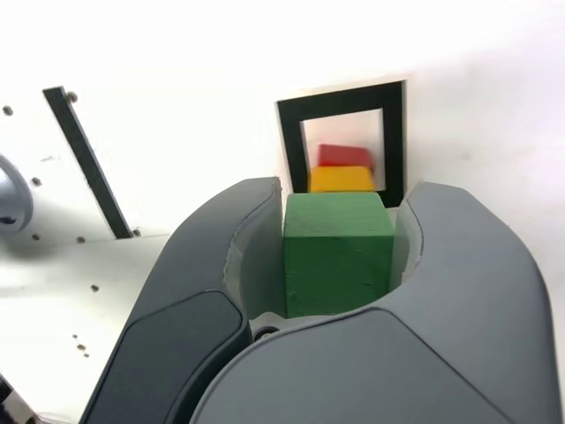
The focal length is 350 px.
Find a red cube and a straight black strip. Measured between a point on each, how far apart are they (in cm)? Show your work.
Red cube: at (332, 155), depth: about 27.6 cm
Straight black strip: at (56, 96), depth: about 28.4 cm
Gap in the image plane: about 23.4 cm
Depth gap = 28.4 - 27.6 = 0.8 cm
Total distance = sqrt(gap in the image plane^2 + depth gap^2) = sqrt(23.4^2 + 0.8^2) = 23.4 cm
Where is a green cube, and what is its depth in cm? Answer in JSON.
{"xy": [327, 243], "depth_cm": 11.8}
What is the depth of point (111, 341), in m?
0.44
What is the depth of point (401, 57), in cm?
24.6
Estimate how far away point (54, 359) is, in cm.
46.8
